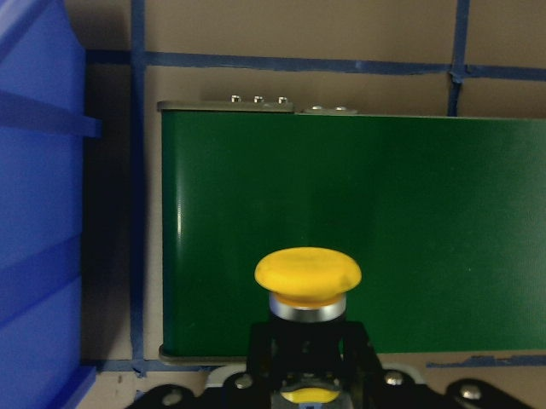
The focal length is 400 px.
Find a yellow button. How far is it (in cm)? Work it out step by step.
Location: (305, 276)
Edges: (255, 276), (360, 276)
Apparent size = 360 - 255 = 105 px
Real size ≈ 4.0 cm
Depth = focal length · real size / apparent size = 400 · 4.0 / 105 = 15.2 cm
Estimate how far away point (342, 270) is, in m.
0.15
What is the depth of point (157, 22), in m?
0.29
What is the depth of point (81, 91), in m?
0.28
